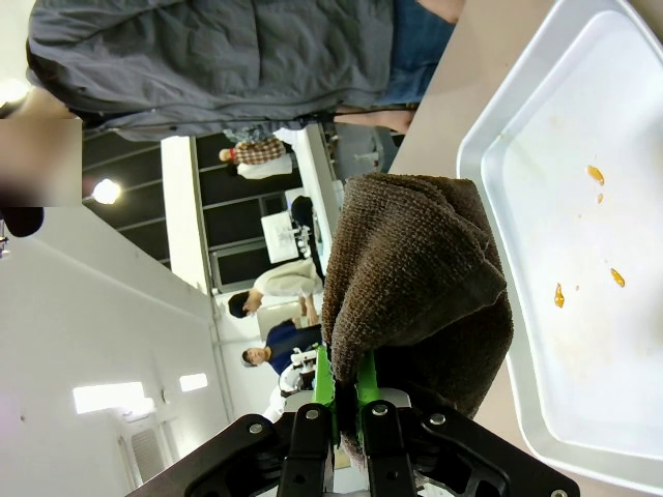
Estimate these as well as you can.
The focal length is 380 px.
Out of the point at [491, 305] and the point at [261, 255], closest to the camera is the point at [491, 305].
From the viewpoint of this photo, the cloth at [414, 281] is 12.0 centimetres away.
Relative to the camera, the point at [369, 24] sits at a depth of 48.7 centimetres.
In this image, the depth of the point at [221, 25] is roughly 45.3 centimetres.
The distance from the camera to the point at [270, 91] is 54.1 centimetres.
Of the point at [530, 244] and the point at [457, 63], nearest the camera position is the point at [530, 244].
